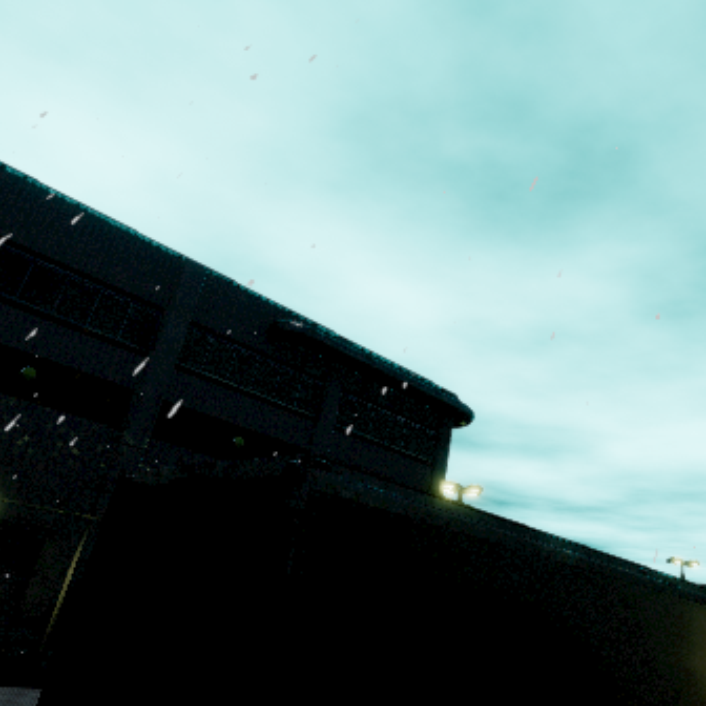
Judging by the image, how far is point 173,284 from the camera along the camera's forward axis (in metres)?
28.1

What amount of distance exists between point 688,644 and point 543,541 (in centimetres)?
329

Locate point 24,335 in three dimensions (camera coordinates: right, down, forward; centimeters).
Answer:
(-1032, -80, 2450)

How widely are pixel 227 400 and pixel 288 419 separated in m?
3.03

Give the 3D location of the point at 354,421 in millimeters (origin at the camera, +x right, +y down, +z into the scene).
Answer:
(428, 3094, 33237)

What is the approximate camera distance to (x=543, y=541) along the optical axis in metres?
6.33

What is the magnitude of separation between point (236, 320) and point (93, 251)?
606cm

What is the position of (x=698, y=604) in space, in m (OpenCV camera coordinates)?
(4.49, 3.22, 8.29)

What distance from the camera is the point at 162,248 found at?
27937 millimetres

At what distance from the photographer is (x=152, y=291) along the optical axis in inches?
1081

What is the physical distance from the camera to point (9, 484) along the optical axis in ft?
77.9

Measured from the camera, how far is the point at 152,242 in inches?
1087

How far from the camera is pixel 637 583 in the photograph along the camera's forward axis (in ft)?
24.0

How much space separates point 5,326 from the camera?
2418cm

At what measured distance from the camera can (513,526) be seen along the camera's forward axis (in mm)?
6065
